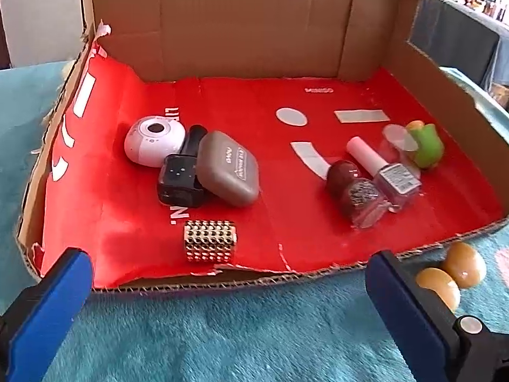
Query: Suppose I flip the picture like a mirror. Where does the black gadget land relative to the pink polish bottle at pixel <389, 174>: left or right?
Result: right
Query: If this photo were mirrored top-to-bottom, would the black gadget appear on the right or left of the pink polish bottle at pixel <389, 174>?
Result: left
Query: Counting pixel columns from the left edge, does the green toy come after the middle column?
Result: yes
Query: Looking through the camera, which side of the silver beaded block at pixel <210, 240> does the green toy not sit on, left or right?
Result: left
